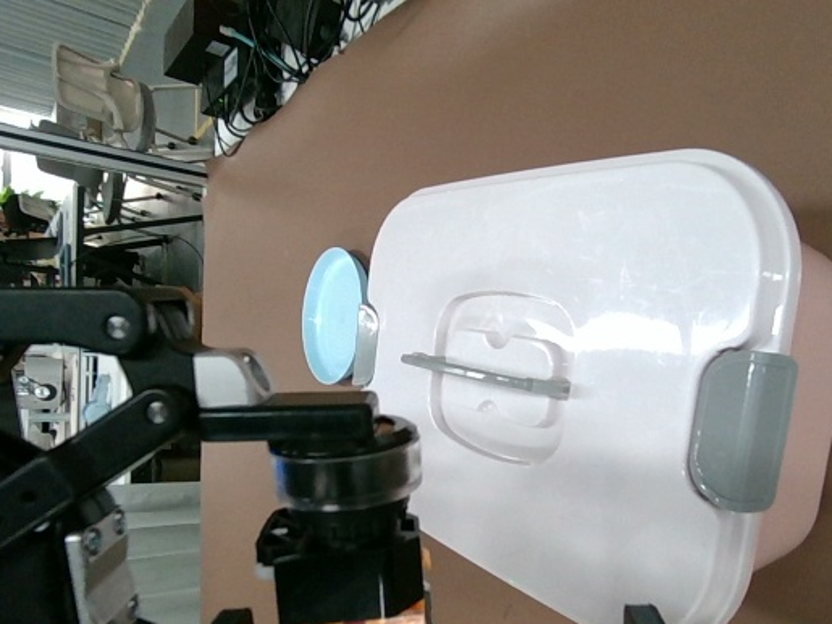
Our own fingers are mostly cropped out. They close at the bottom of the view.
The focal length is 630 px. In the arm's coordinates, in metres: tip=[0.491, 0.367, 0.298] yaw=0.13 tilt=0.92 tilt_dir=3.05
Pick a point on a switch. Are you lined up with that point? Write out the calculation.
Switch: at (349, 608)
Spot straight below the gripper: (439, 618)
Error right in the image ~ 0.013 m (measured parallel to the ground, though from here the point appears left of the landing spot)
Error up in the image ~ 0.011 m
Image right, in the arm's axes = (cos(yaw), sin(yaw)) = (cos(0.13), sin(0.13)) = (0.992, 0.130)
Image up, in the arm's axes = (-sin(yaw), cos(yaw)) = (-0.130, 0.992)
Move = error right * image right + error up * image up = 0.013 * (0.992, 0.130) + 0.011 * (-0.130, 0.992) = (0.011, 0.013) m
Goal = tip + move = (0.491, 0.367) + (0.011, 0.013) = (0.502, 0.380) m
Distance to move = sqrt(0.011**2 + 0.013**2) = 0.017 m
Lined up (within 0.02 m)? 0.017 < 0.02, so yes
